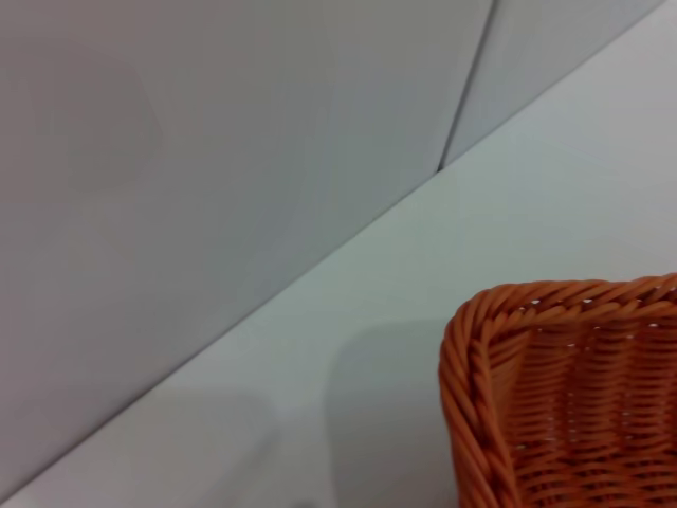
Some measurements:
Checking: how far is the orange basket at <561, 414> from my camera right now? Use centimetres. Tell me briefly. Depth: 27.4 centimetres.
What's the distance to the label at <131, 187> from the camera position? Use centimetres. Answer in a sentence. I can't spot any label.
